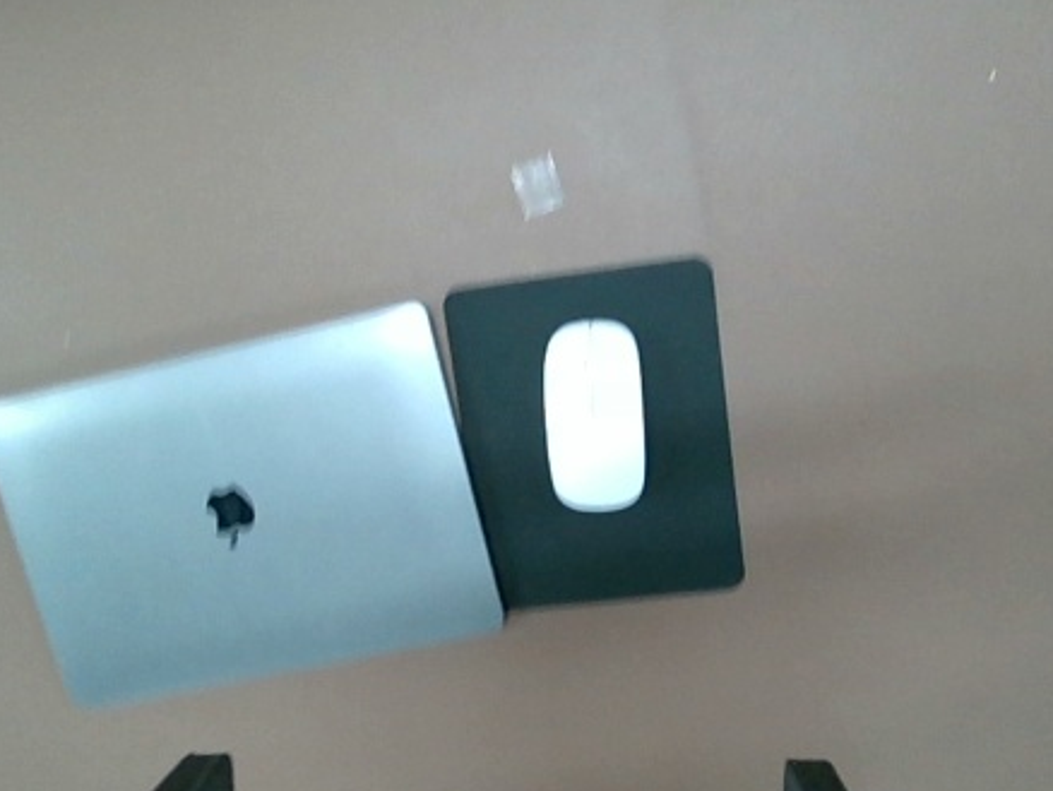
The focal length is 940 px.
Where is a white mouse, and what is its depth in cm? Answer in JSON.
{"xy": [592, 371], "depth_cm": 56.1}
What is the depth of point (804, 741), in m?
0.597
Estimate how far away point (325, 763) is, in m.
0.627
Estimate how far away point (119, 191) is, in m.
0.569
